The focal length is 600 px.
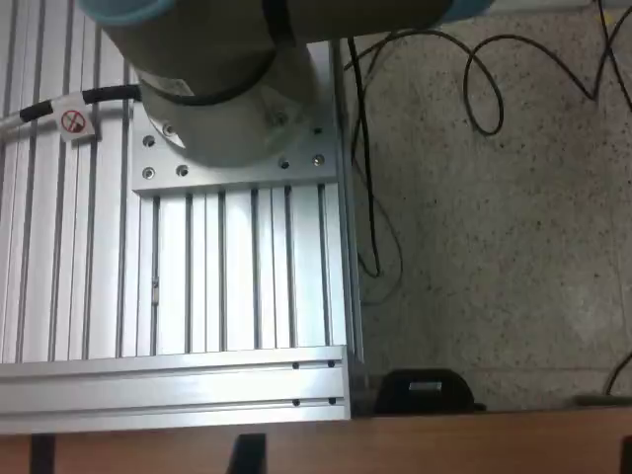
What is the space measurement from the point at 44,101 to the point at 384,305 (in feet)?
2.909

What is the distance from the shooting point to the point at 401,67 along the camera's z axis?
4.788 ft

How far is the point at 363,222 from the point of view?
1.363m

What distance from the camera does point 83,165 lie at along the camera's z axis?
1.867 ft

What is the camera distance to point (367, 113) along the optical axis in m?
1.441

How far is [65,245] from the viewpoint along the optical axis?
0.555 m

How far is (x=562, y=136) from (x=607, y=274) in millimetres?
323

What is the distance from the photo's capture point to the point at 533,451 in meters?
0.529

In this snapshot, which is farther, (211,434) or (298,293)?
(211,434)

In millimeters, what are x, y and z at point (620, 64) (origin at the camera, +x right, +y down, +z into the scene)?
(703, -401, 1404)

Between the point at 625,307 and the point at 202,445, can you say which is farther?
the point at 625,307

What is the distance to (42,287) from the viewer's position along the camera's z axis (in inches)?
21.53

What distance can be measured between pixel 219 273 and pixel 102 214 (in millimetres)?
126

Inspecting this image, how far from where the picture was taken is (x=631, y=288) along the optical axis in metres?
1.286

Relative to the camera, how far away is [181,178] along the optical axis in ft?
1.730

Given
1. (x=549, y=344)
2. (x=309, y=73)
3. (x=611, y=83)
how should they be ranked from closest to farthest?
(x=309, y=73) < (x=549, y=344) < (x=611, y=83)

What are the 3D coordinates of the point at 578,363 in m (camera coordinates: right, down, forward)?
(0.546, 0.260, 1.266)

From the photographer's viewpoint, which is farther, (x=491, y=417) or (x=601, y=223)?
(x=601, y=223)

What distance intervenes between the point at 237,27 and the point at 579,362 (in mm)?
1150

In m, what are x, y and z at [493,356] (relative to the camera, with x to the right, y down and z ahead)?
(0.377, 0.250, 1.284)

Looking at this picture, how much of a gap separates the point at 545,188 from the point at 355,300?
527mm

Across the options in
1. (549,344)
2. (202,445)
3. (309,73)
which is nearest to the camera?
(309,73)

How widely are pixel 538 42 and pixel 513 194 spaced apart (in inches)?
14.91
